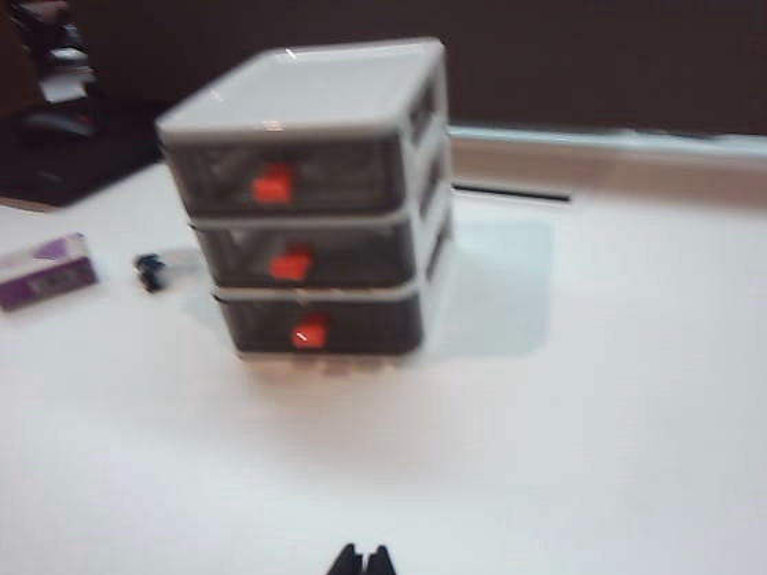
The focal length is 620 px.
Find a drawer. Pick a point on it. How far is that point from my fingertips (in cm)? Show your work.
Where the fingertips would meet: pixel (367, 571), depth ~ 9.6 cm
Drawer: pixel (309, 207), depth ~ 33.8 cm
Ahead = object depth - fingertip depth = 33.8 - 9.6 = 24.2 cm
Right of the fingertips ~ -5.4 cm
Down from the fingertips ~ -10.2 cm
Total distance = sqrt(ahead**2 + right**2 + down**2) = sqrt(24.2**2 + (-5.4)**2 + (-10.2)**2) = 26.8 cm
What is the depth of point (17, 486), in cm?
33.7
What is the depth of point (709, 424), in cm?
32.6
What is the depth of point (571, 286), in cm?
44.5
